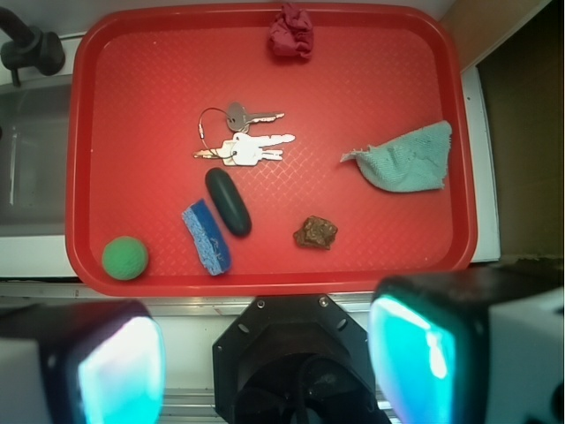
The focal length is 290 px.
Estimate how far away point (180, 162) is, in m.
0.312
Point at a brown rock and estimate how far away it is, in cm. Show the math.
Location: (316, 231)
Edge pixels: (311, 248), (319, 218)
Apparent size = sqrt((319 - 311)^2 + (248 - 218)^2) = 31 px
True size ≈ 3.2 cm
Depth = focal length * true size / apparent size = 290 * 3.2 / 31 = 29.9 cm
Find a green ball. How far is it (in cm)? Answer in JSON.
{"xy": [125, 257], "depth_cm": 27.8}
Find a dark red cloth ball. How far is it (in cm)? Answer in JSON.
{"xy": [292, 34], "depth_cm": 30.7}
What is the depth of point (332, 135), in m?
0.318
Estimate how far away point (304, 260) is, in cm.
30.5
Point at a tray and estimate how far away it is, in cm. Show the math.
Location: (132, 105)
Edge pixels: (68, 151), (469, 147)
Apparent size = sqrt((469 - 68)^2 + (151 - 147)^2) = 401 px
True size ≈ 42.7 cm
Depth = focal length * true size / apparent size = 290 * 42.7 / 401 = 30.9 cm
